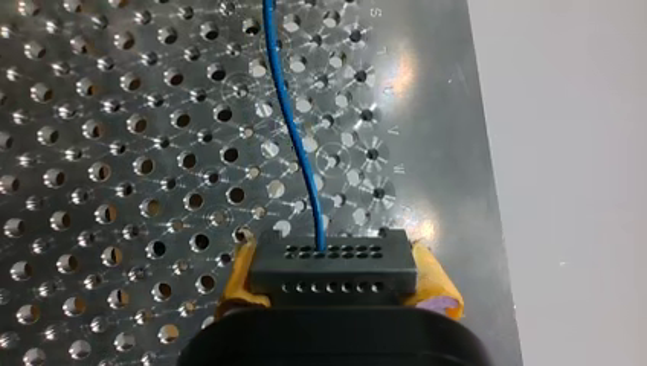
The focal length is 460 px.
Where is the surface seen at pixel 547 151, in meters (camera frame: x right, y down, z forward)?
(0.118, -0.024, 0.246)

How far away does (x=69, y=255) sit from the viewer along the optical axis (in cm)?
21.3

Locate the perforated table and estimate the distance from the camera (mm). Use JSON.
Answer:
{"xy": [115, 153], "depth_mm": 217}

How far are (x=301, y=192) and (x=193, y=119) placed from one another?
6.3 cm

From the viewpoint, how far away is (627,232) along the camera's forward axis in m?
0.251

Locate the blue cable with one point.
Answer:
[295,128]

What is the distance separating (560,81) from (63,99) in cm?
25.1

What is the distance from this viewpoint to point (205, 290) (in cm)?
22.1

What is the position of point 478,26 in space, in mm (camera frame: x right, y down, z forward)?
(81, -89, 243)

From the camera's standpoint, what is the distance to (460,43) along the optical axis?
0.781 ft

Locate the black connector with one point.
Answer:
[333,278]

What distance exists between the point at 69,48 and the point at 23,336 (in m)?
0.135

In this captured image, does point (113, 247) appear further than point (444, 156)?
No

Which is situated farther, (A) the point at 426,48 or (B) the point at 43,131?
(A) the point at 426,48

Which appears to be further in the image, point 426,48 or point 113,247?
point 426,48

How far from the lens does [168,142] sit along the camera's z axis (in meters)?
0.220

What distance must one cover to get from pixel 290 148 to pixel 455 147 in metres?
0.085

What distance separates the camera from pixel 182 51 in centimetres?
22.1

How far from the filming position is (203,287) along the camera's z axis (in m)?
0.221

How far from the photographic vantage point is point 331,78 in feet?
0.753
